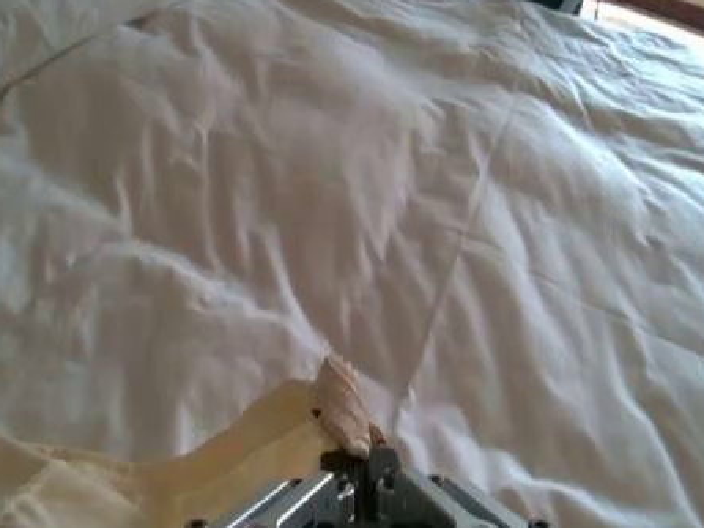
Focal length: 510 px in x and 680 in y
- Please estimate how far pixel x=630, y=438 lies from pixel x=555, y=316.
[A] 12.5 cm
[B] 26.8 cm
- A
- Please estimate how far pixel x=391, y=148 lies from pixel x=465, y=409.
[A] 52.1 cm
[B] 77.3 cm
[C] 23.7 cm
[D] 35.1 cm
- D
- Please estimate how far pixel x=378, y=401 lies from pixel x=183, y=115.
[A] 84.6 cm
[B] 22.1 cm
[C] 43.3 cm
- C
- I want to know how far pixel x=391, y=148 is from the camera.
[A] 74.9 cm
[B] 141.3 cm
[C] 39.7 cm
[D] 266.6 cm
- A
- Range to pixel x=555, y=316?
[A] 58.0 cm
[B] 41.3 cm
- A
- Would pixel x=630, y=438 be more than 30 cm from the camera in this shot?
[A] No
[B] Yes
- B
